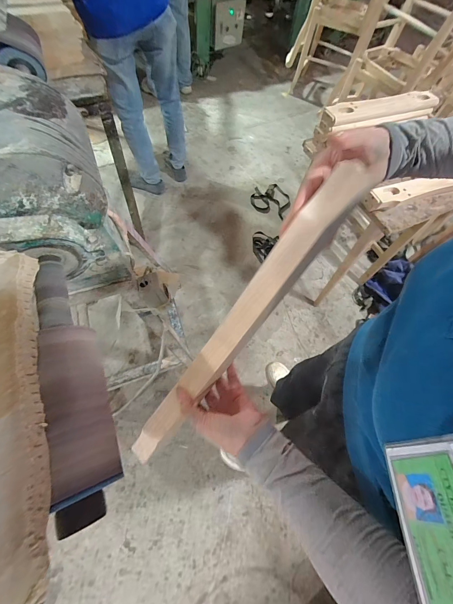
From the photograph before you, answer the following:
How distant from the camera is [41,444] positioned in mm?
226

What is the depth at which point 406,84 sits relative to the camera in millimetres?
1510

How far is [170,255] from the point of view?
4.954ft

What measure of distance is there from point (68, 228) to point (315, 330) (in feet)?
4.025

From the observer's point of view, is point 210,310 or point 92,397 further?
point 210,310

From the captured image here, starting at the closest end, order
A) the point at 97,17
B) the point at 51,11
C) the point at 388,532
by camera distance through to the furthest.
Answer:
the point at 388,532 → the point at 51,11 → the point at 97,17

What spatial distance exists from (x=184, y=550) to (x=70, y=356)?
1.063m

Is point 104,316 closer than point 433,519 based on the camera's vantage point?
No

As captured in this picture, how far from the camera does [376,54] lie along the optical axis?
1.766 metres

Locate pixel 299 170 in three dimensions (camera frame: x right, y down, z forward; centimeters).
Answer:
(55.3, -99.7, 194.4)

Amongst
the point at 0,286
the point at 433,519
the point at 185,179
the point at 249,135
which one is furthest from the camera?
the point at 249,135

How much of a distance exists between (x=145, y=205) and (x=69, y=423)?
1.580 m

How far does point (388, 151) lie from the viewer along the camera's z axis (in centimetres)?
27.7

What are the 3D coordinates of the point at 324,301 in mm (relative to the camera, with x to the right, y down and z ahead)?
(504, -18, 1402)

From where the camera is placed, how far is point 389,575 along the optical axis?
0.267 meters

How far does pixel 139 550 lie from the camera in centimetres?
104.3

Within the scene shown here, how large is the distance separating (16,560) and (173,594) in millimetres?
1109

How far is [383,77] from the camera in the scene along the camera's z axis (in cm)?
170.4

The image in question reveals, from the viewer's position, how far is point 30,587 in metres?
0.189

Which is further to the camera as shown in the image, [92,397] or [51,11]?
[51,11]

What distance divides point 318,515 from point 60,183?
0.486 meters

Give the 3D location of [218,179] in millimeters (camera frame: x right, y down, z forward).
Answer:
(-49, -864, 1836)

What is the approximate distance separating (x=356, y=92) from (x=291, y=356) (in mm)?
2308
